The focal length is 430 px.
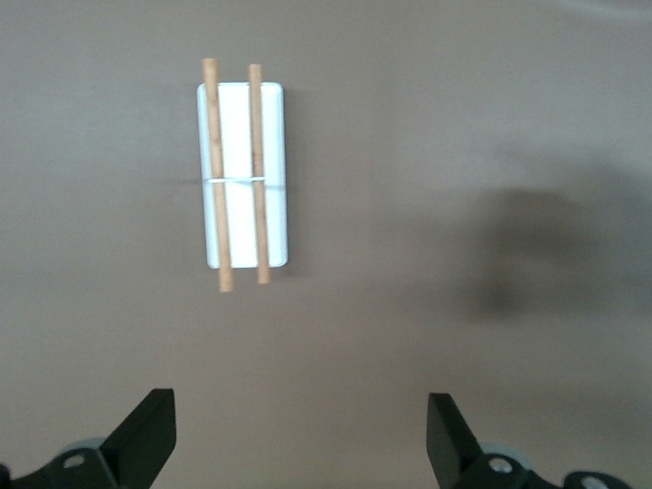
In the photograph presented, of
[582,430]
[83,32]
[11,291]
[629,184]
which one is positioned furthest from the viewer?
[582,430]

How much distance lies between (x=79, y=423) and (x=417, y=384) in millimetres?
497

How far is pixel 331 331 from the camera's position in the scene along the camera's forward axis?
2.028 feet

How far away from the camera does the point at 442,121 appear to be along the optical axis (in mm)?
586

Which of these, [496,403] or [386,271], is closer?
[386,271]

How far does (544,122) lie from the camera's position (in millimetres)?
597

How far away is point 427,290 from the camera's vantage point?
2.035ft

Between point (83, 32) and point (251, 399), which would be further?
point (251, 399)

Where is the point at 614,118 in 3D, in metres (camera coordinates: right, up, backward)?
(0.410, 0.178, -0.604)

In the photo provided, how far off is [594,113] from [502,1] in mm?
202

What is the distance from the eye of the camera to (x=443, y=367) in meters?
0.640

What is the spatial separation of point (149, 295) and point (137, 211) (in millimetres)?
116

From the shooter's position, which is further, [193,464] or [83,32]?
[193,464]

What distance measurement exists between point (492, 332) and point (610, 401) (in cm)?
24.2

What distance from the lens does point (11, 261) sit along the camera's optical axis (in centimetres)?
56.5

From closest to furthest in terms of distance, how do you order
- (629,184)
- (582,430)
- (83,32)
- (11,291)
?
(83,32) → (11,291) → (629,184) → (582,430)

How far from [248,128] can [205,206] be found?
4.61 inches

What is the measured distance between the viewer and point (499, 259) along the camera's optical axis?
62.1 cm

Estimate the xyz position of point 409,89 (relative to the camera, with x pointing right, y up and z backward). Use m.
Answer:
(0.111, 0.208, -0.576)

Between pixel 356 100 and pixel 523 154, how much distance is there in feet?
0.808

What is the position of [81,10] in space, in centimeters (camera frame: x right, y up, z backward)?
(-29.8, 28.6, -52.8)

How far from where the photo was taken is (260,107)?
0.466 m

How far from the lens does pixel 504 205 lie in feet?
2.002
